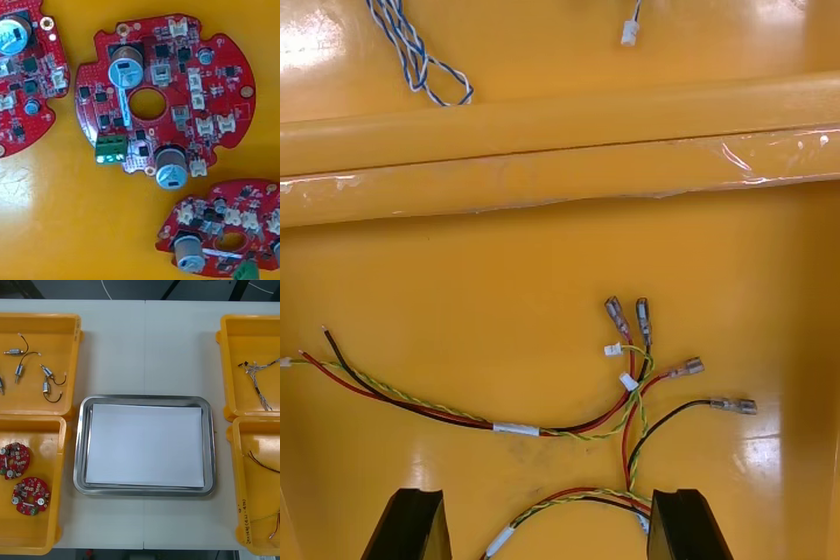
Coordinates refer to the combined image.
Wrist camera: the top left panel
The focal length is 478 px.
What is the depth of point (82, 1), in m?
0.228
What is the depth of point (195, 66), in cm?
23.4
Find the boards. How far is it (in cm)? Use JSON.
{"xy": [161, 91], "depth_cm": 24.2}
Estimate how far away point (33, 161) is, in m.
0.265
